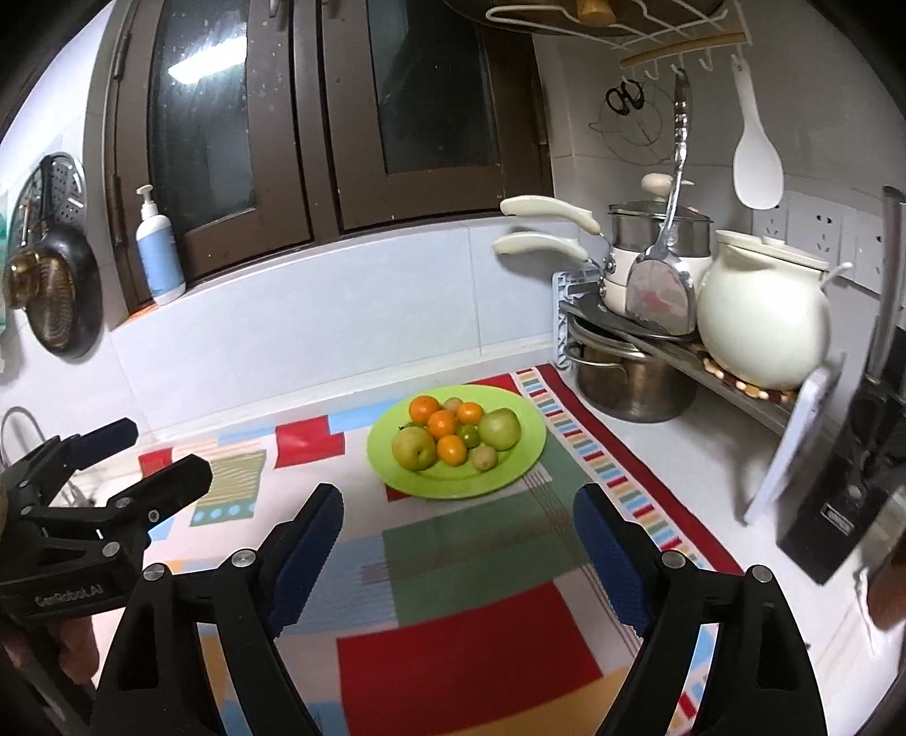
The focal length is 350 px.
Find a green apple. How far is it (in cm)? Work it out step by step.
Location: (413, 448)
Endpoints: (392, 448), (436, 448)
Size in the image = 436 - 392 = 44 px
Actual size ≈ 4.9 cm
Depth = focal length · actual size / size in the image = 350 · 4.9 / 44 = 39.0 cm
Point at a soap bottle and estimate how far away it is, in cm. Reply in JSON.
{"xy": [168, 282], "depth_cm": 35.8}
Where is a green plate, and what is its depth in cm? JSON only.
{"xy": [441, 481], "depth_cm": 37.1}
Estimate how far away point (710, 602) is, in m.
0.055
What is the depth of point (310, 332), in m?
0.455
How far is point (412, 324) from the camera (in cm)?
49.6
